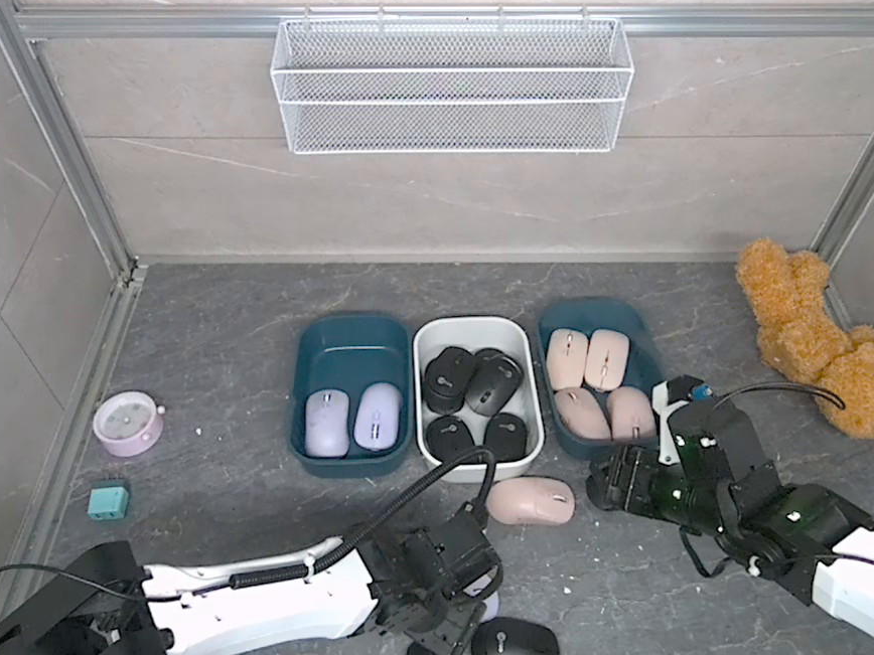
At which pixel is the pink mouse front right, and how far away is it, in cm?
(576, 407), 100.4 cm
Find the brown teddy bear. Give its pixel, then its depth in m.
(859, 380), 0.964 m
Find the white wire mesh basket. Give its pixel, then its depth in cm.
(346, 94), 90.2 cm
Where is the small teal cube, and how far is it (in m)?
(107, 502), 0.933 m
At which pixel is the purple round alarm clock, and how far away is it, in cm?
(129, 424), 100.4 cm
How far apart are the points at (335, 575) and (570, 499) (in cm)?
45.2
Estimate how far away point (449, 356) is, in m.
1.037
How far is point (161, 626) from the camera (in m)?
0.449
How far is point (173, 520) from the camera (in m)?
0.944
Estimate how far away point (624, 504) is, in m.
0.715
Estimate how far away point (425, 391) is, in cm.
100.6
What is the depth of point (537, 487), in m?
0.935
